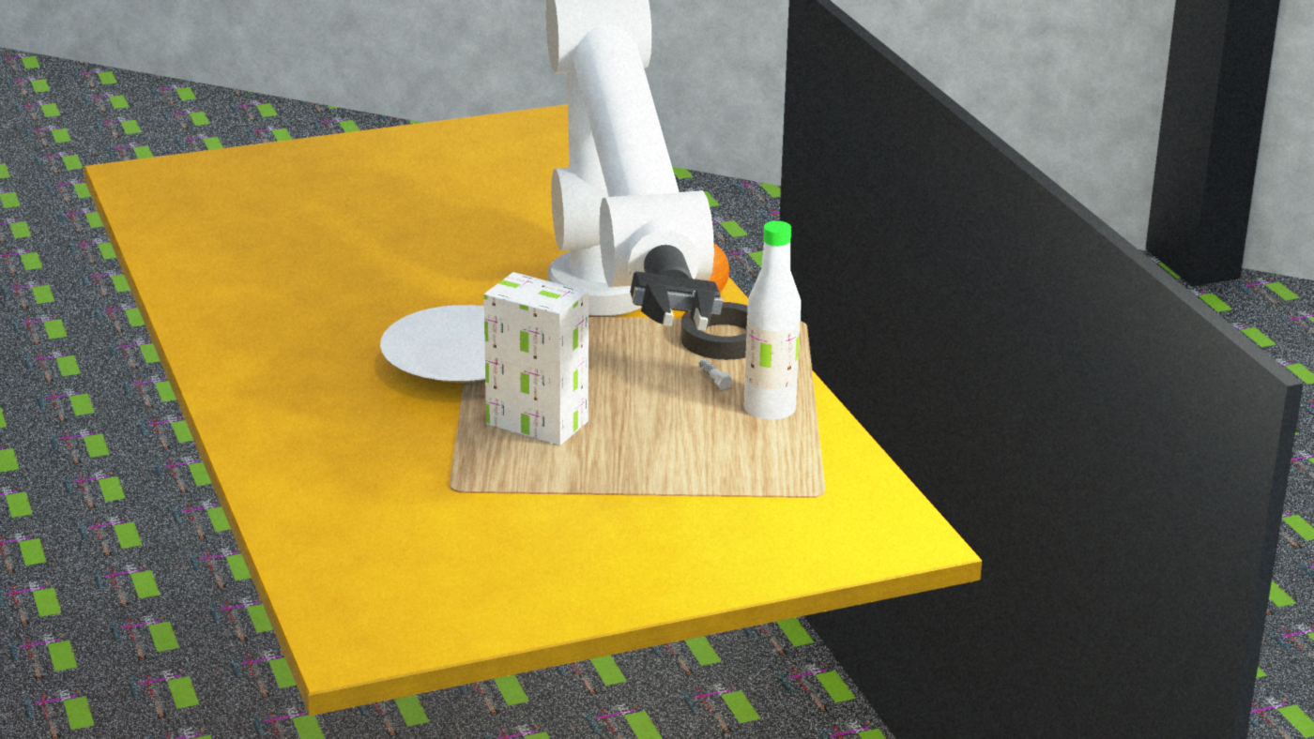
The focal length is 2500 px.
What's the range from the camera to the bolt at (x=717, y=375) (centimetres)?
293 cm.
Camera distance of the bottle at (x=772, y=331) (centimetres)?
282 cm.
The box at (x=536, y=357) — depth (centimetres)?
278 cm.
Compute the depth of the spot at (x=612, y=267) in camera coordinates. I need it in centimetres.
278 cm.
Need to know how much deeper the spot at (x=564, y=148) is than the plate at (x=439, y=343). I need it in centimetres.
54 cm.
